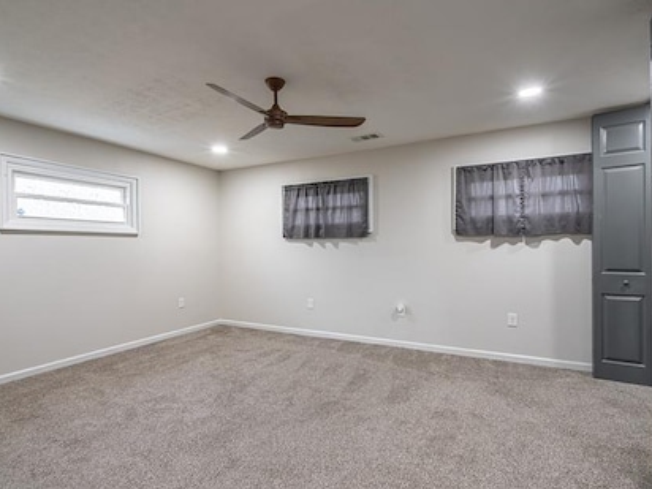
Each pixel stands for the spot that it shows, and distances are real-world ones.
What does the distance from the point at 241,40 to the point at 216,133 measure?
5.73ft

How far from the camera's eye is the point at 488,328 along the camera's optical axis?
3796 mm

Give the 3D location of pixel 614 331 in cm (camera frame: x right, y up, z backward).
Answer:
(249, -75, -313)

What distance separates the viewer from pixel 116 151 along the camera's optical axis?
4.20m

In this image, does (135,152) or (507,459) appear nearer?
(507,459)

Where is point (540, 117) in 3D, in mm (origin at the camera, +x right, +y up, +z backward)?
(2001, 1179, -3414)

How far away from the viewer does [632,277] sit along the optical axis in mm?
3070

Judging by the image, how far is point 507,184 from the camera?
12.1 feet

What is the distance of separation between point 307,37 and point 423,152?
2.41 meters

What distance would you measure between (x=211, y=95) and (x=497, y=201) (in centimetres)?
288

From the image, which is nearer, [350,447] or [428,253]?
[350,447]

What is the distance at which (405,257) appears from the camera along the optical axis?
13.9ft

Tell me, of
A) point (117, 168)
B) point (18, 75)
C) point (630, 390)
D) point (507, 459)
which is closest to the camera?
point (507, 459)

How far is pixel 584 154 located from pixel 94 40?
3.95 m

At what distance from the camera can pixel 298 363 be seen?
3.72 m

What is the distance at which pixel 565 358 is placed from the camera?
347 centimetres

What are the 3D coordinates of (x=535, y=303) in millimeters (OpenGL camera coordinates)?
(2076, -580, -3598)

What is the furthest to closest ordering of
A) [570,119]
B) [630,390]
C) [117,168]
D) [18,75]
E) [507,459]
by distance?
[117,168], [570,119], [630,390], [18,75], [507,459]

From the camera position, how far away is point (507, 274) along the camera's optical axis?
3723mm

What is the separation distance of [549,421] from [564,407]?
0.31 metres

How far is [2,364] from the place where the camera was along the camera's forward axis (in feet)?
10.6

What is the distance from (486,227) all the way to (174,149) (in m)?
3.62
